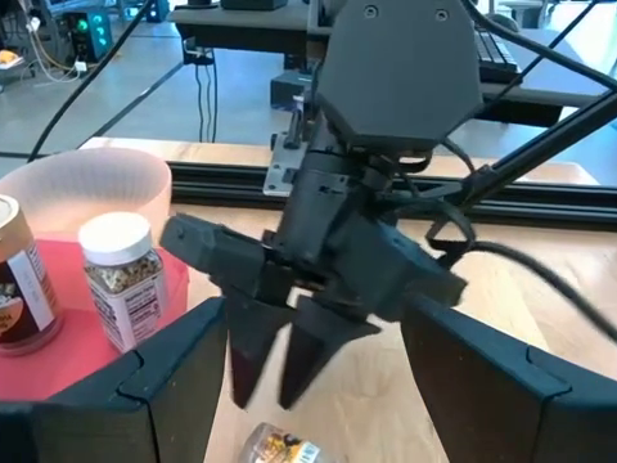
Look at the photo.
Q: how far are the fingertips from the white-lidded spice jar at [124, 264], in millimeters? Approx. 185 mm.
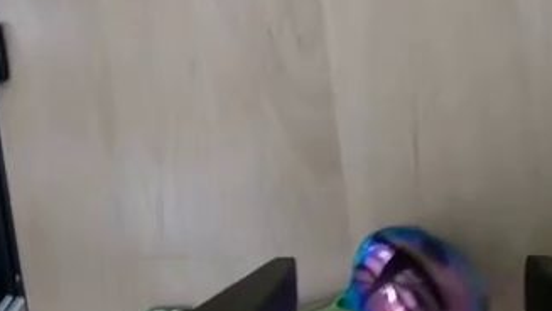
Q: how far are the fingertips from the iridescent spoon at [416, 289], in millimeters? Approx. 3 mm.
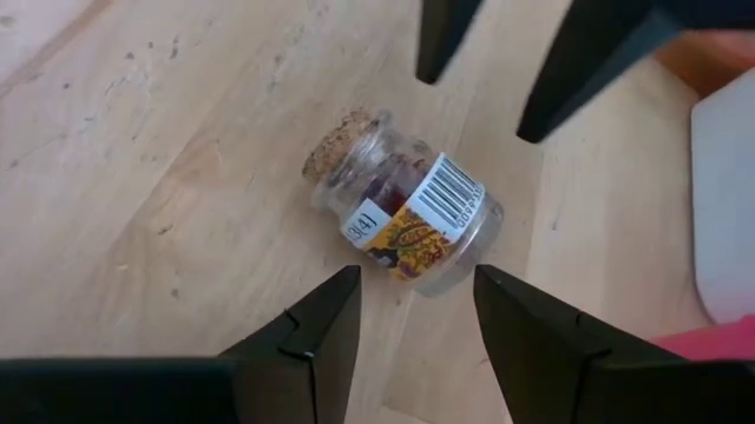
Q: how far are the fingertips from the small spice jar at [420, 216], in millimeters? Approx. 18 mm.
